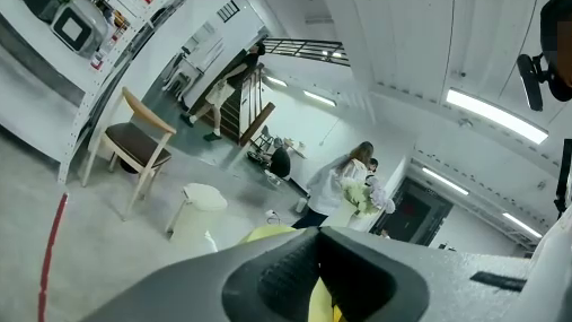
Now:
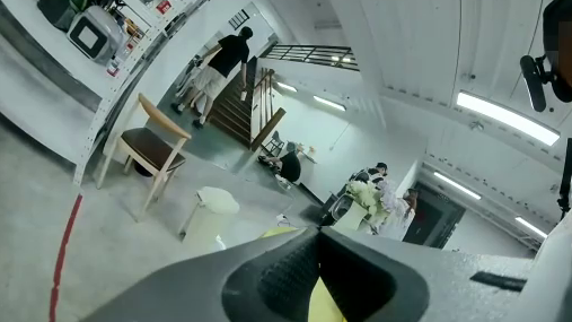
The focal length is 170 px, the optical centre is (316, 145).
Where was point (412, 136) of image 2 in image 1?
[401, 132]
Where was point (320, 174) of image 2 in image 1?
[310, 169]
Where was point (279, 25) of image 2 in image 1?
[269, 18]
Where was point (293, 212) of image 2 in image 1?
[283, 208]
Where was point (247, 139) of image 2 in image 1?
[236, 134]
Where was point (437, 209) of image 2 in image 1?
[425, 204]
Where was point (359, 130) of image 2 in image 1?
[349, 126]
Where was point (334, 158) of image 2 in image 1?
[324, 153]
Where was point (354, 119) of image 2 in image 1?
[344, 114]
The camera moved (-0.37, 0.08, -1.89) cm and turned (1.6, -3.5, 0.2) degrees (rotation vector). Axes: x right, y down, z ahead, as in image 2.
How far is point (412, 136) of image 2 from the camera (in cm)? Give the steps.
In image 1: (401, 132)
Lens distortion: too large to triangulate
Depth ≈ 386.2 cm
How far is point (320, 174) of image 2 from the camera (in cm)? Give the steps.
In image 1: (310, 169)
Lens distortion: small
Corrected for the turn = (310, 169) rotated by (-1.6, 3.5, -0.2) degrees = (320, 174)
Parallax in x = 320 - 320 = 0 px, too small to triangulate
Depth ≈ 447.2 cm
